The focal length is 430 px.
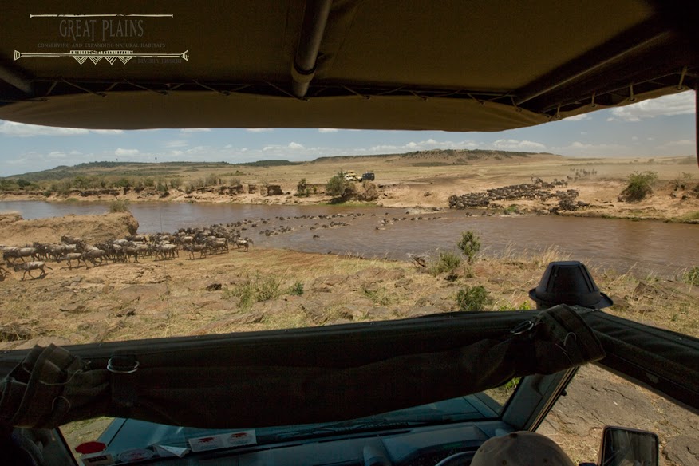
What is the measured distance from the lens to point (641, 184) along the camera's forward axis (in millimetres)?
26656

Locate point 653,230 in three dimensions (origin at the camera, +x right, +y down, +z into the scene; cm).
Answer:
(1413, -13, 1991)

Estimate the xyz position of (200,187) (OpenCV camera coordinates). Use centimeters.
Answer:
(-1593, -483, 4591)

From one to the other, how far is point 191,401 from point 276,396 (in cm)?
24

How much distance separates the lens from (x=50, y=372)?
3.53 feet

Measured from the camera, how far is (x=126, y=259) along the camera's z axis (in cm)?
1602

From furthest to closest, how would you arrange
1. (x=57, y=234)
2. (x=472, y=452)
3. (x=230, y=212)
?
(x=230, y=212) > (x=57, y=234) > (x=472, y=452)

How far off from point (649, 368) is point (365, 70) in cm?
219

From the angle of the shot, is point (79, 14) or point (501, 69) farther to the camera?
point (501, 69)

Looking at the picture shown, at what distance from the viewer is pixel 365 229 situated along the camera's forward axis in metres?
22.2

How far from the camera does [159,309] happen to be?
25.2 ft

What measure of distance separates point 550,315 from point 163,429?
1487 millimetres

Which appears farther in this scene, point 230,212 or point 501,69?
point 230,212

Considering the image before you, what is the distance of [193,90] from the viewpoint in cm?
274

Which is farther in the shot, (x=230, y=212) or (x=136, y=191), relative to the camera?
(x=136, y=191)

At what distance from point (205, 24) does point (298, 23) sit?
17.8 inches

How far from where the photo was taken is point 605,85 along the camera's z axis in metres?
2.68

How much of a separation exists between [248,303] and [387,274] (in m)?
3.39

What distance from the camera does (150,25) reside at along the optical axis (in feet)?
6.84

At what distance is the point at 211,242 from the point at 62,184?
4119cm

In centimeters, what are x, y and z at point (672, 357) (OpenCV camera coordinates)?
(94, 36, 125)

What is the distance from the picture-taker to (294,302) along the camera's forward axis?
7.63 meters

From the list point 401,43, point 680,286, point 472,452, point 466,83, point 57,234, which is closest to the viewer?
point 472,452
